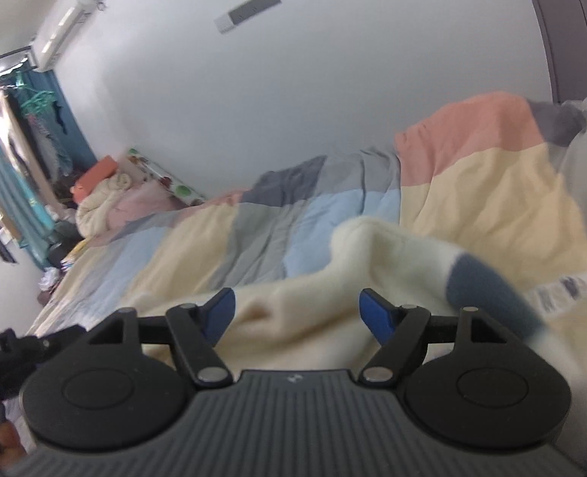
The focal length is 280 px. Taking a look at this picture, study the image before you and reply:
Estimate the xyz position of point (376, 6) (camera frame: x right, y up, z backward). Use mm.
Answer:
(392, 1080, -939)

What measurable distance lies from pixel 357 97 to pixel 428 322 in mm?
1427

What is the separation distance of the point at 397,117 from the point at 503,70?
0.684m

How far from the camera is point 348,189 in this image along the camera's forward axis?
439 mm

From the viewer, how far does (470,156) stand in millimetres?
306

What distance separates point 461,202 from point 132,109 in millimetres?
2006

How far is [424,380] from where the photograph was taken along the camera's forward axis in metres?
0.054

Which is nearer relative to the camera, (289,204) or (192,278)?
(192,278)

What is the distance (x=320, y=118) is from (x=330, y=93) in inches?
5.99

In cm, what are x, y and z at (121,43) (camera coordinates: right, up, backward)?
(-113.3, 125.0, -123.6)

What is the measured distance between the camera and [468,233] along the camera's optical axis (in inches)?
10.22

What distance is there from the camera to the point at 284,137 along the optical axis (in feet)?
4.959

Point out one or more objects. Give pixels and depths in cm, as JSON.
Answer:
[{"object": "quilt", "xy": [254, 227], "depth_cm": 47.7}]

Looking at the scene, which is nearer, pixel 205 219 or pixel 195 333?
pixel 195 333

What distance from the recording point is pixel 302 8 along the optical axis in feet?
3.351

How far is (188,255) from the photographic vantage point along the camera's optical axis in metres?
0.451

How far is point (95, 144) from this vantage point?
1823mm

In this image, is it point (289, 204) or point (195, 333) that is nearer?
point (195, 333)
